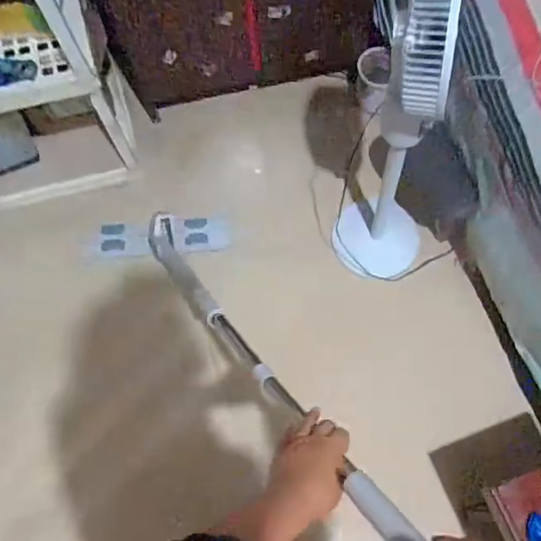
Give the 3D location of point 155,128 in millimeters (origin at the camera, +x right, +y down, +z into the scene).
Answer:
(-330, -411, 1635)

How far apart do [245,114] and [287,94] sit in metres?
0.157

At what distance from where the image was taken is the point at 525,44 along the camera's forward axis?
122.1cm

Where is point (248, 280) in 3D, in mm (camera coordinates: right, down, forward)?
(-67, 42, 1755)

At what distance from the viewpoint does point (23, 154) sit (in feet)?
5.675

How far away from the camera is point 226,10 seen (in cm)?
148.1

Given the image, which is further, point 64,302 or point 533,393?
point 64,302

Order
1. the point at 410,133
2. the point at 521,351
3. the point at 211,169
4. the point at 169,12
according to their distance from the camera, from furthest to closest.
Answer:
the point at 211,169 → the point at 169,12 → the point at 521,351 → the point at 410,133

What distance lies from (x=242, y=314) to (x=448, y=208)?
2.512 ft

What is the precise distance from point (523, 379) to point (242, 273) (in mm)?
941

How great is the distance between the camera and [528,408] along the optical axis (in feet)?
4.304

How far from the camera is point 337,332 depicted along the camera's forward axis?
174.3cm

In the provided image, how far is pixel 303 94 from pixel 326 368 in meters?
0.907

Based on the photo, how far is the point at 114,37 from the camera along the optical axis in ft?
5.056

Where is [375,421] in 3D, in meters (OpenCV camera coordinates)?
(0.365, 0.529, 1.710)

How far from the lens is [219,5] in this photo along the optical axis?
147.1 cm

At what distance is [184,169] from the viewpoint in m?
1.663

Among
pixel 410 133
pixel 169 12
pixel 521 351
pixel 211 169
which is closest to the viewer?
pixel 410 133

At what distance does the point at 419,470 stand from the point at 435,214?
845 millimetres

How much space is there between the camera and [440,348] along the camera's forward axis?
1577 mm

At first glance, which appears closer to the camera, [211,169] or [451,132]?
[451,132]

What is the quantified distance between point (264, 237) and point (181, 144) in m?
0.371
